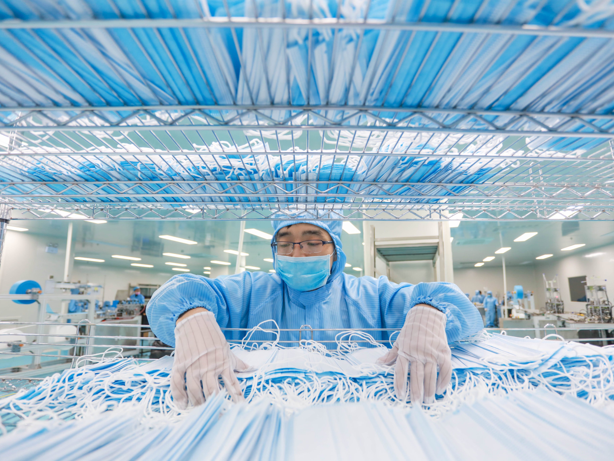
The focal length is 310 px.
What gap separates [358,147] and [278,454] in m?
0.83

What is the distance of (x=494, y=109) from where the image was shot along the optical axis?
0.56 metres

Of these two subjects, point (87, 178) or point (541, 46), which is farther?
point (87, 178)

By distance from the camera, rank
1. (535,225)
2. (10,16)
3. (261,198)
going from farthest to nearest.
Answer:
(535,225)
(261,198)
(10,16)

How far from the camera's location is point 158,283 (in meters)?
12.3

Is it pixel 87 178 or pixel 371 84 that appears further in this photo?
pixel 87 178

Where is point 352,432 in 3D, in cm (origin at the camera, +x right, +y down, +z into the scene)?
(7, 29, 44)

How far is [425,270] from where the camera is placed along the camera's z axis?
499 cm

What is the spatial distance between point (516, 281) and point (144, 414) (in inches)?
557

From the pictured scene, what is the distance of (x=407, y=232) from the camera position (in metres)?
3.39

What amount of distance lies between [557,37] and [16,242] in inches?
343

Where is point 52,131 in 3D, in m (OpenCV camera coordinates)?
(-0.51, -0.20, 0.62)

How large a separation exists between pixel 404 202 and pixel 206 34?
916 millimetres

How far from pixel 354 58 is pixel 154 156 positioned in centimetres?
69

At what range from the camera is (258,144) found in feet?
3.19

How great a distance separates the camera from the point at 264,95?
54 cm

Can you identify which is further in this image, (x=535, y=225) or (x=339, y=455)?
(x=535, y=225)

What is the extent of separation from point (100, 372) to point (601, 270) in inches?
444

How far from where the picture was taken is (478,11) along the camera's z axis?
1.21 ft

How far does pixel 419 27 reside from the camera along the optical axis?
1.22 ft

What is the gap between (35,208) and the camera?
1.31 meters

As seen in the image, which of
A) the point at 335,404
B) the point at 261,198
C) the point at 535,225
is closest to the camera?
the point at 335,404

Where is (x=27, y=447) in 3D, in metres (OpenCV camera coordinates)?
(-0.33, 0.26, 0.36)
